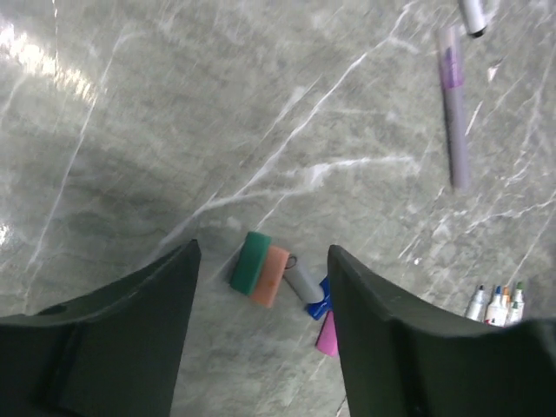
How far does the camera sit from pixel [259, 57]?
[1] 10.0 cm [2] 39.9 cm [3] 15.8 cm [4] 25.2 cm
-> 3
How far does the camera sit from pixel [387, 382]?
[1] 7.4 cm [2] 12.2 cm
-> 1
How far does the camera sit from pixel [506, 299]?
[1] 128.5 cm [2] 66.1 cm [3] 17.5 cm [4] 34.0 cm
-> 4
